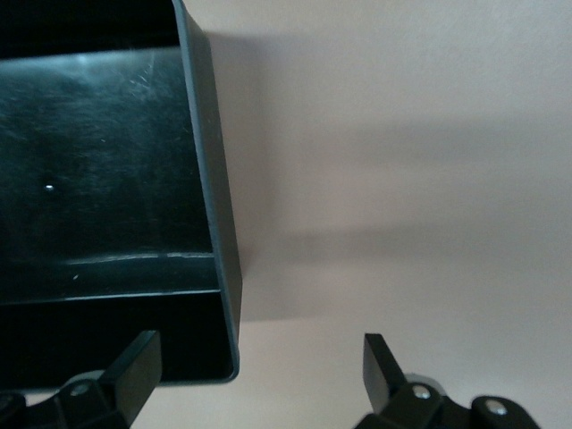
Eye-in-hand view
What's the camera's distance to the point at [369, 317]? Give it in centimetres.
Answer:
34.5 centimetres.
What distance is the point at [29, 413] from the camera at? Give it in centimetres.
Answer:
10.2 centimetres.
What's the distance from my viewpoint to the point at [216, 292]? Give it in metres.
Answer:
0.328 metres.
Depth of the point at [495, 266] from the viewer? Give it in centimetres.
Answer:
32.5 centimetres.
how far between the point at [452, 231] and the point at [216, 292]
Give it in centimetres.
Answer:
22.5 centimetres.
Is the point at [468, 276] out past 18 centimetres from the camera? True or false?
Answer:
True.
